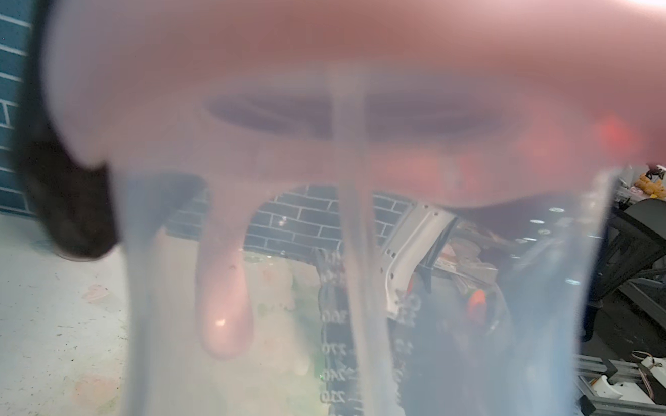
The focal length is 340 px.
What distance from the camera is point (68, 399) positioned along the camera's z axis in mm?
374

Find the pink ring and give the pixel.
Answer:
(379, 9)

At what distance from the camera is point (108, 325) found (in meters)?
0.477

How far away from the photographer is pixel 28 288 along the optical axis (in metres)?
0.491

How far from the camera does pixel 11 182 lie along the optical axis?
61.7 centimetres

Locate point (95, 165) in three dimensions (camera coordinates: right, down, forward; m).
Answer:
(-0.046, -0.007, 0.067)

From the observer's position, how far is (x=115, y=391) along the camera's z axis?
0.397 metres

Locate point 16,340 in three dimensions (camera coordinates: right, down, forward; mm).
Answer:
(-412, 161, 417)

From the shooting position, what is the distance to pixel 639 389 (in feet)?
2.172

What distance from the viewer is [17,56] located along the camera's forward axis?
0.545 metres

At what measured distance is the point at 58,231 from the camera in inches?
2.91
